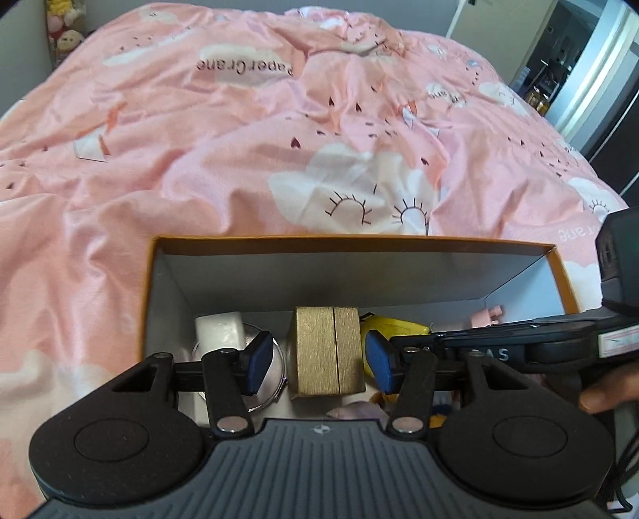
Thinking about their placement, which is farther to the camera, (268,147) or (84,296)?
(268,147)

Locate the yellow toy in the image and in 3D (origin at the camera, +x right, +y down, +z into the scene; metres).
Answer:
[393, 325], at (0.059, 0.048, 0.233)

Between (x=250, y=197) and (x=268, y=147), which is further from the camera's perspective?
(x=268, y=147)

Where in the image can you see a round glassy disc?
(276, 375)

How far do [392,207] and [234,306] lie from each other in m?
0.213

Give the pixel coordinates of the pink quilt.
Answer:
[199,179]

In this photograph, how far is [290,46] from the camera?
46.0 centimetres

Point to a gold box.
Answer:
(326, 351)

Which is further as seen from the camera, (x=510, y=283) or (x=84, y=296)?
(x=510, y=283)

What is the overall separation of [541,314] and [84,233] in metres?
0.400

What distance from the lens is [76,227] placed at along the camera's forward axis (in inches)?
7.15

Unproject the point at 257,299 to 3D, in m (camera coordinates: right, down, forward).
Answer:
(-0.046, 0.024, 0.215)

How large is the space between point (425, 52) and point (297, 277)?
3.314 ft

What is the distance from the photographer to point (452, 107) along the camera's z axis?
0.549m

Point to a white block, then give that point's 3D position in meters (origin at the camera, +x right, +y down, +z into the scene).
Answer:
(219, 329), at (-0.067, 0.042, 0.188)

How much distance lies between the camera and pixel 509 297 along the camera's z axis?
10.14 inches

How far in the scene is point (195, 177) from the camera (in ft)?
0.808

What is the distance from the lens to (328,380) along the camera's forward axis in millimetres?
177

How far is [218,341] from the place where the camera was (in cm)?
18.4

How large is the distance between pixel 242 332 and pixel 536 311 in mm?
255

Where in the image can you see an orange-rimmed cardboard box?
(352, 239)

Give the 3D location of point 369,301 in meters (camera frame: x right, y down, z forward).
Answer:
(0.041, 0.029, 0.249)
